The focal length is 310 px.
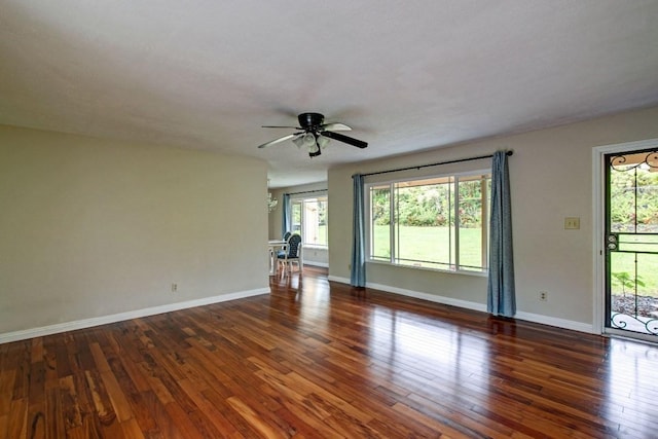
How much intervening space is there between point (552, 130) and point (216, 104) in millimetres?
3948

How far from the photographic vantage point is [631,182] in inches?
137

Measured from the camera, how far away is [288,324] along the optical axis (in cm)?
403

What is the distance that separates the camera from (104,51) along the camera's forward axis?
2.10 metres

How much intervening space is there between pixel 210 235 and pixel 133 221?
1113 mm

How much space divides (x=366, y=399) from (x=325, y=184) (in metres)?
6.96

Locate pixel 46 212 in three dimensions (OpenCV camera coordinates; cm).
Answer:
(-342, -9, 381)

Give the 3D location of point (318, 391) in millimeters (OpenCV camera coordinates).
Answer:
(-84, 1341, 2457)

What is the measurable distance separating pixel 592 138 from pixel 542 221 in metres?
1.08

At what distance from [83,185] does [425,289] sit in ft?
17.0

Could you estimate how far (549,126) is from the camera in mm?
3850

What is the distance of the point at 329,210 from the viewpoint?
684 centimetres

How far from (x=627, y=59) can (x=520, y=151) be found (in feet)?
6.53

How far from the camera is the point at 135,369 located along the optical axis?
2.84 metres

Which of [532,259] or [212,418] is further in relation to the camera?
[532,259]

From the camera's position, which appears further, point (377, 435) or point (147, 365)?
point (147, 365)

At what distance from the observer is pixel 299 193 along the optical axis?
32.0ft

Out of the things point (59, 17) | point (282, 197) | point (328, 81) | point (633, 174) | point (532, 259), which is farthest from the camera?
point (282, 197)

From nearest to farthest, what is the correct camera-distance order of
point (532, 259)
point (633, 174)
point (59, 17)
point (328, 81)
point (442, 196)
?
point (59, 17) → point (328, 81) → point (633, 174) → point (532, 259) → point (442, 196)

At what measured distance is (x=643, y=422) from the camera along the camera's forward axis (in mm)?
2049

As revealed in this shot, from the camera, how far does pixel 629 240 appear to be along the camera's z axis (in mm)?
3488

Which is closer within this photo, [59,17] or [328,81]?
[59,17]

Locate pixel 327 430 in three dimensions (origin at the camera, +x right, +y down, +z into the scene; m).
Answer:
(-0.01, 1.34, 2.00)
